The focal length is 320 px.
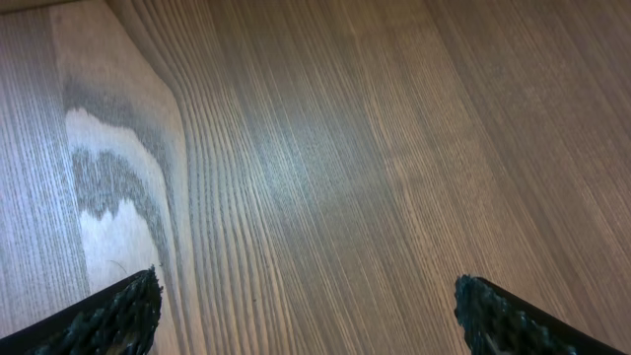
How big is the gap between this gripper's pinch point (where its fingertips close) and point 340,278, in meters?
0.190

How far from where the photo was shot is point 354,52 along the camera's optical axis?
1.084 feet

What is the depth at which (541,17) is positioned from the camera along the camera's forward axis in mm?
363

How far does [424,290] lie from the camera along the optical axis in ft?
0.920

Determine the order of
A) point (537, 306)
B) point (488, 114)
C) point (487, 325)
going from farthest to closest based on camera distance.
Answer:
point (488, 114) → point (537, 306) → point (487, 325)

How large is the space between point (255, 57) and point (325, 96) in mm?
80

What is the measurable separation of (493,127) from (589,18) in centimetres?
19.7

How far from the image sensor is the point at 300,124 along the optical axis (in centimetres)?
30.7

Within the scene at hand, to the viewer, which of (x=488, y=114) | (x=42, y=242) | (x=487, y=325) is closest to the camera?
(x=487, y=325)

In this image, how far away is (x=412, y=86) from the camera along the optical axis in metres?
0.327

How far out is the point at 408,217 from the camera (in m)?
0.295

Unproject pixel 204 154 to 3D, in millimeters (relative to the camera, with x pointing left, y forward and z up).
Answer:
(102, 292, 22)

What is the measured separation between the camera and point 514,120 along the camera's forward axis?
328 millimetres

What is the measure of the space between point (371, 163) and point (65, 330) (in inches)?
10.47

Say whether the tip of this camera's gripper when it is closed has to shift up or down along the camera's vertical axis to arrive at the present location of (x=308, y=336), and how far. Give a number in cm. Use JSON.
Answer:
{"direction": "down", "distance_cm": 9.7}

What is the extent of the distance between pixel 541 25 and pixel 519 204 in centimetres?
21.6

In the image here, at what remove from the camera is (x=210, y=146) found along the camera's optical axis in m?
0.295

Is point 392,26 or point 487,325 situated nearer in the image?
point 487,325

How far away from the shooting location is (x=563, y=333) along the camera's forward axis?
0.207ft

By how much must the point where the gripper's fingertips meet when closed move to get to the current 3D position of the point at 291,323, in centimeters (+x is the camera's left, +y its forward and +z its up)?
(2.0, 17.0, -8.7)

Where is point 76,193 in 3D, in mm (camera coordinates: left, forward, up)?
(208, 275, -13)

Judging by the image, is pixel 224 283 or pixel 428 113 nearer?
pixel 224 283

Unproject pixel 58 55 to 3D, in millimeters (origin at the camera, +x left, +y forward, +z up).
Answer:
(246, 303, 118)

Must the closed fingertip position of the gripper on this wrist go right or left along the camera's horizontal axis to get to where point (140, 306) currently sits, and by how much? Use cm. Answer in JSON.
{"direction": "left", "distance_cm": 4.7}

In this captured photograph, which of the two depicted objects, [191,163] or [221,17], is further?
[221,17]

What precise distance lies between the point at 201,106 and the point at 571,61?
1.315 feet

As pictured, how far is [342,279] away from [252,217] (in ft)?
0.312
